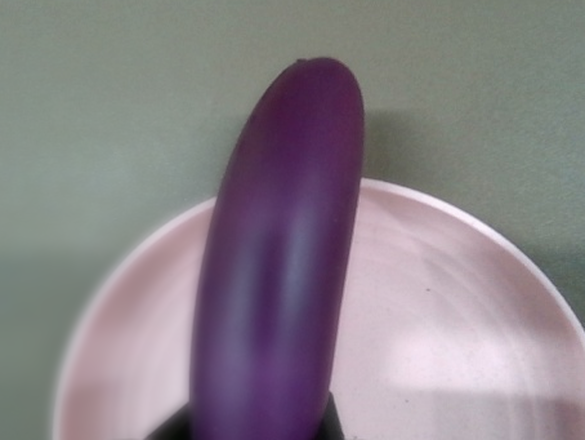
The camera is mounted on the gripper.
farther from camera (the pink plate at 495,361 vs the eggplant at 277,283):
pink plate
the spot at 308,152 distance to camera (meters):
0.116
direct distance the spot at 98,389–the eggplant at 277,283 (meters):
0.114
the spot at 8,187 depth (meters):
0.215
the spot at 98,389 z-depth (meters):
0.184
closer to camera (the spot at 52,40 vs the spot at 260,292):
spot at 260,292
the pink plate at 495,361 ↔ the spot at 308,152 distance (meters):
0.120
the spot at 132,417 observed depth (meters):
0.191
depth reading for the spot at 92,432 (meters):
0.184
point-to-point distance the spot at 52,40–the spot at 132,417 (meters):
0.159
